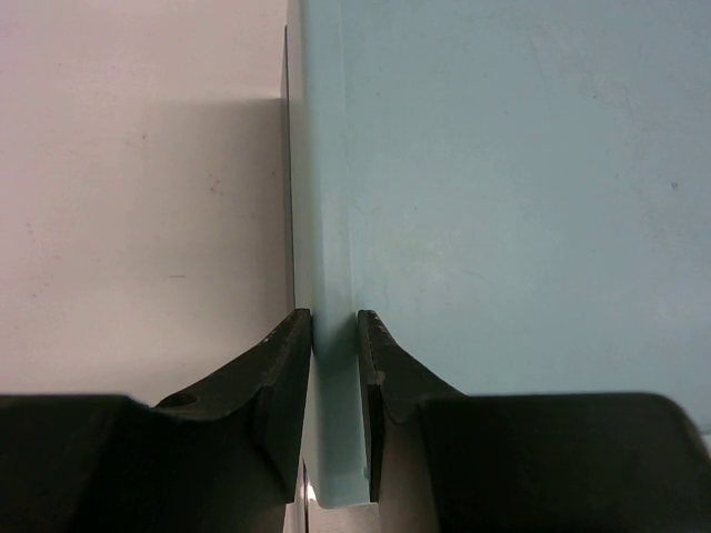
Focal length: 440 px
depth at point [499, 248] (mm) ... 191
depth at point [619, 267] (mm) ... 199
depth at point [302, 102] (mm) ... 143
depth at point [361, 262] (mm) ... 184
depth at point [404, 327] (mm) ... 184
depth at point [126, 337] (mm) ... 284
